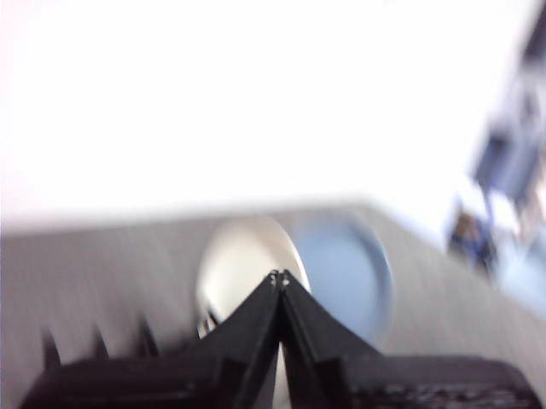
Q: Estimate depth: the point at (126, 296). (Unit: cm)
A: Roughly 63.4cm from the viewpoint.
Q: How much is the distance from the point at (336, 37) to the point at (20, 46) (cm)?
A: Somewhere around 59.1cm.
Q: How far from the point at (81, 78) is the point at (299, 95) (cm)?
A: Around 43.9cm.
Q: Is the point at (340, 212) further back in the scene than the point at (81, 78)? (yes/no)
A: yes
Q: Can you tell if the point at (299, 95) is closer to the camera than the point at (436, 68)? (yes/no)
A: yes
